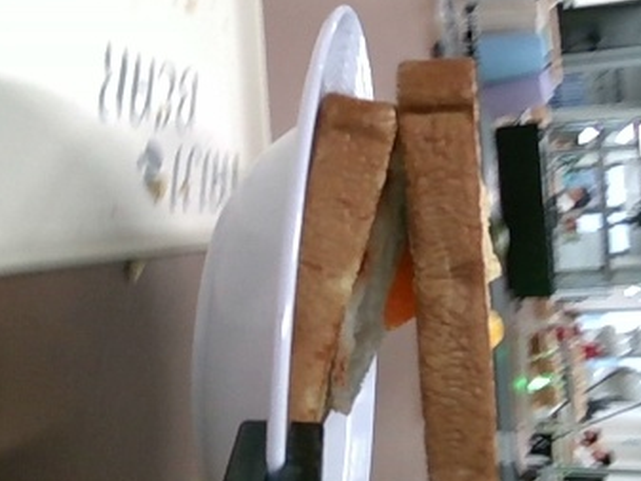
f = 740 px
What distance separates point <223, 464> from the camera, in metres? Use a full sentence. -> Point <223, 464> sits 0.178m from the camera.
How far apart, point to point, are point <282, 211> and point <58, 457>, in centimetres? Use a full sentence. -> A straight line from point <282, 211> to point <58, 457> would be 13.8cm long.
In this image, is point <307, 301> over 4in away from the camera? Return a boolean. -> true
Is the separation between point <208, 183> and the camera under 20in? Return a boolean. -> true
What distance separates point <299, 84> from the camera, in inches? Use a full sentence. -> The camera sees point <299, 84> at a depth of 20.3in.
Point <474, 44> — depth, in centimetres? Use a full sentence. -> Point <474, 44> appears at a camera distance of 119.2cm.
